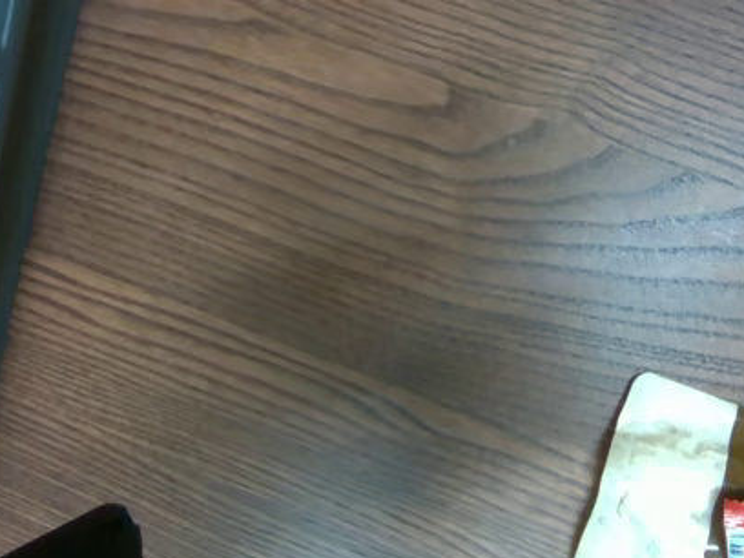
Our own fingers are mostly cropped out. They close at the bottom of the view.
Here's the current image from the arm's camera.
<question>How far does the beige snack bag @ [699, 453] sit to either side of the jaws (millimetres)?</question>
<answer>Should be 104 millimeters right.</answer>
<question>The beige snack bag is how far from the camera (millimetres)?</question>
<answer>Approximately 241 millimeters.</answer>
